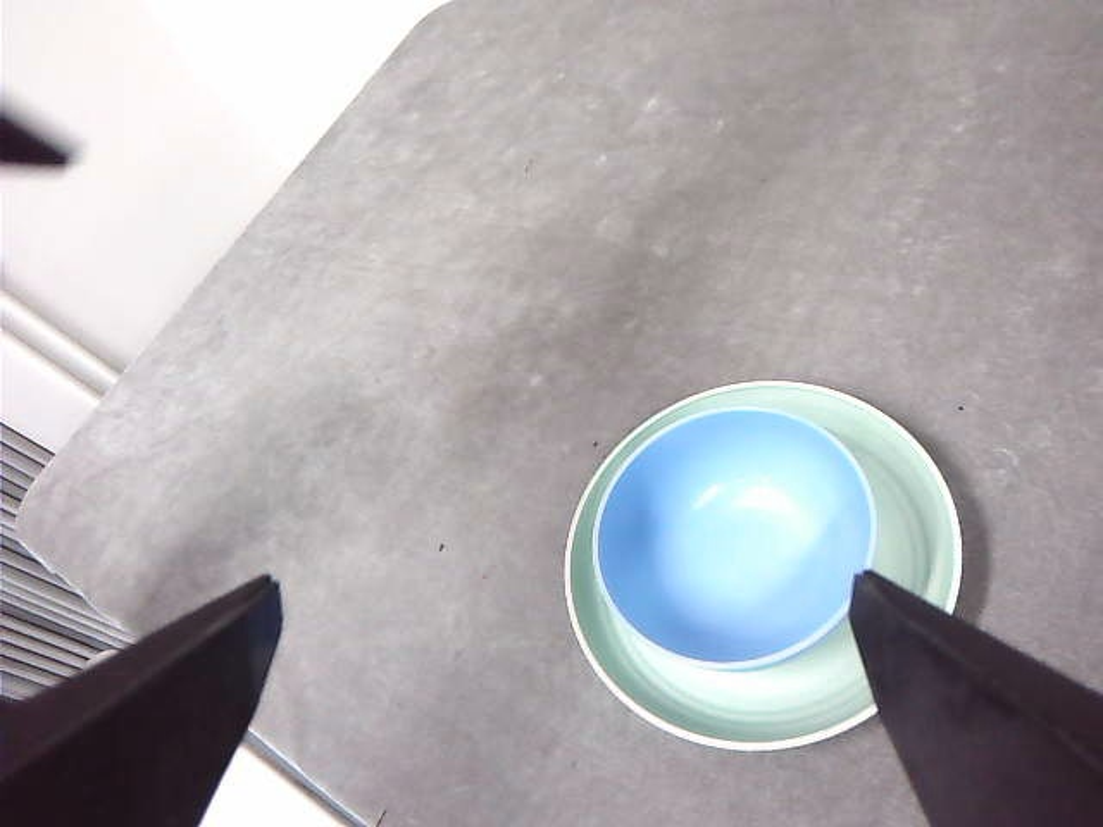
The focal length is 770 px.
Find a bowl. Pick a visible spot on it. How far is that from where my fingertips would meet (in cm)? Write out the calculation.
Where the fingertips would meet: pixel (571, 597), depth ≈ 12.3 cm
Bowl: pixel (731, 534), depth ≈ 42.3 cm
Forward = object depth - fingertip depth = 42.3 - 12.3 = 30.0 cm
Right of the fingertips ≈ 8.9 cm
Down from the fingertips ≈ 3.8 cm
Straight-line distance = √(forward² + right² + down²) = √(30.0² + 8.9² + 3.8²) = 31.5 cm
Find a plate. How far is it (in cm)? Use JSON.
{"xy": [903, 481], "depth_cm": 39.4}
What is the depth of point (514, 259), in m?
0.64
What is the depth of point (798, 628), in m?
0.38
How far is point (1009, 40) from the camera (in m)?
0.55
